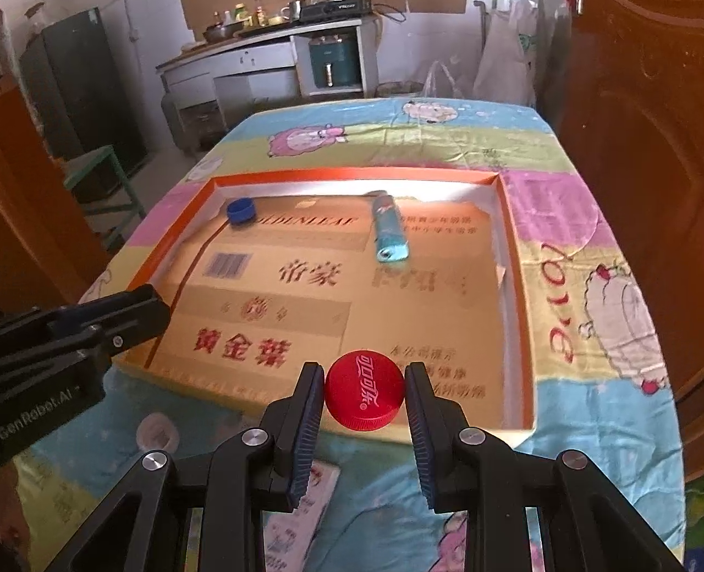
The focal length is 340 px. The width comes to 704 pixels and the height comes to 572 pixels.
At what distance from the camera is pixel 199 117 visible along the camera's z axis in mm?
1752

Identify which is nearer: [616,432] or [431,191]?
[616,432]

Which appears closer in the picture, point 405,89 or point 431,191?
point 431,191

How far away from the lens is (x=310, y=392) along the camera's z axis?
0.322ft

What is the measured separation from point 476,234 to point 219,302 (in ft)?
0.70

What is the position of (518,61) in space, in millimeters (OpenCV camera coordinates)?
(633, -872, 985)

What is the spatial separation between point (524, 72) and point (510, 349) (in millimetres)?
1328

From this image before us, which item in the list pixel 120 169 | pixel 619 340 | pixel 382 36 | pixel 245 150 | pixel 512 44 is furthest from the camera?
pixel 382 36

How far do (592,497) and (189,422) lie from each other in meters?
0.22

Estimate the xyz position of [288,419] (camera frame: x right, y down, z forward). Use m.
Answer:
(-0.017, 0.035, 0.083)

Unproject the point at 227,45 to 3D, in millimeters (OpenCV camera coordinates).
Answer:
(-640, -1199, 1309)

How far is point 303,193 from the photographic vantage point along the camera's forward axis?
337 millimetres

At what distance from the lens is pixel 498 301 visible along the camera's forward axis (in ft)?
0.72

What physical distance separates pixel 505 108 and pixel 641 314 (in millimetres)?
439

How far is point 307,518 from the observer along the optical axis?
141mm

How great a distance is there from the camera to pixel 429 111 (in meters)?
0.48

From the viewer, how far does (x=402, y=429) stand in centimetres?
16.0

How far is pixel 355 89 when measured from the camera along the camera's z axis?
1.51 meters

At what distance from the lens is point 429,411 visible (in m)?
0.09

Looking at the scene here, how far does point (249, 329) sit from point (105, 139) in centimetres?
273.6

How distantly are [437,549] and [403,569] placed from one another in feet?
0.07

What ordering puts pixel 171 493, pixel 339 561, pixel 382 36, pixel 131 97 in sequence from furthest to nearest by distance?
1. pixel 131 97
2. pixel 382 36
3. pixel 339 561
4. pixel 171 493

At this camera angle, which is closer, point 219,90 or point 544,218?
point 544,218
